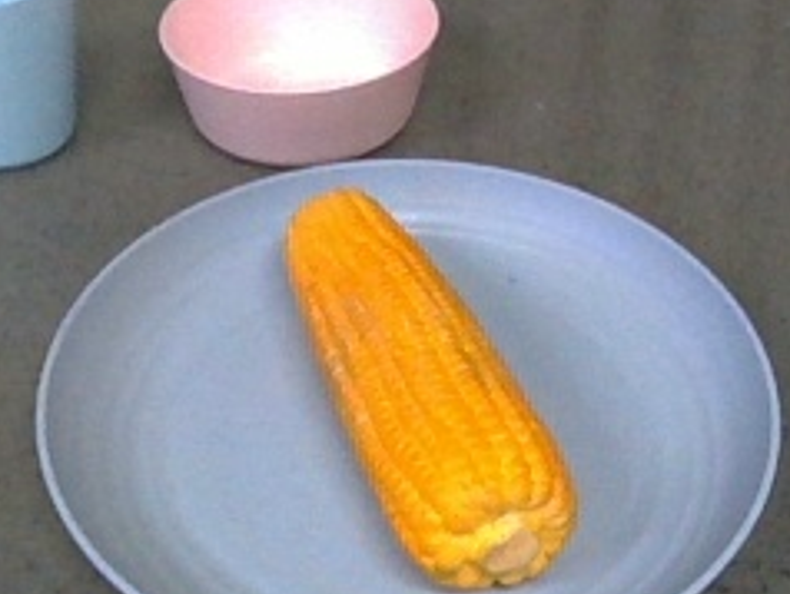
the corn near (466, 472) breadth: 4.9 cm
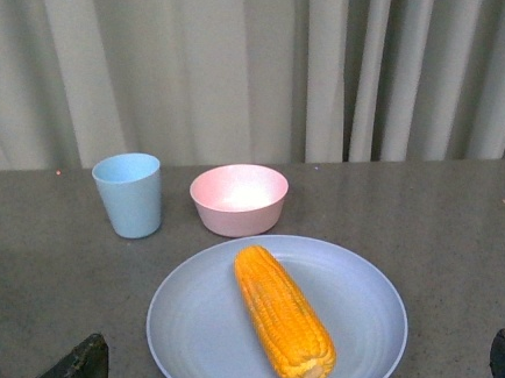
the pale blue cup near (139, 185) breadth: 6.5 cm
